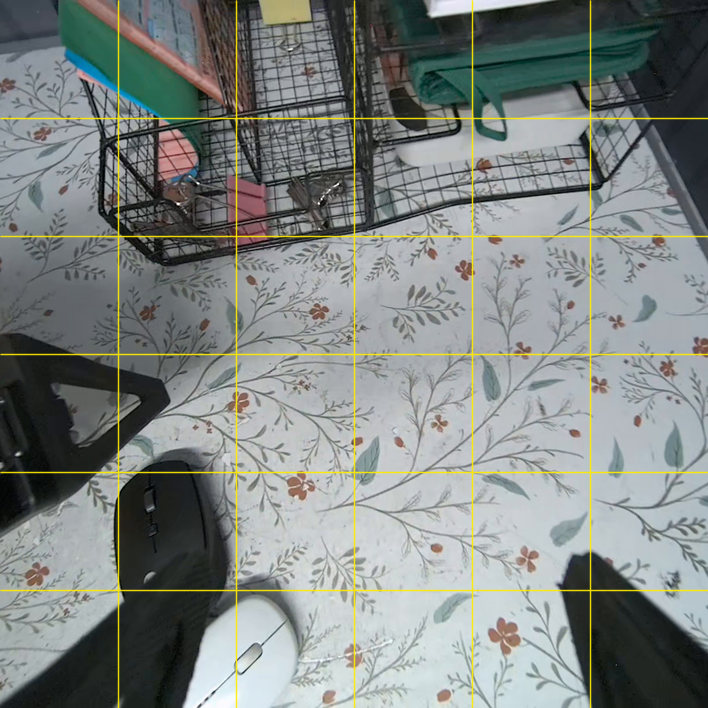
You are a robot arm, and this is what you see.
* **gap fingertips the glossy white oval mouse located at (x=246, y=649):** 20.5 cm
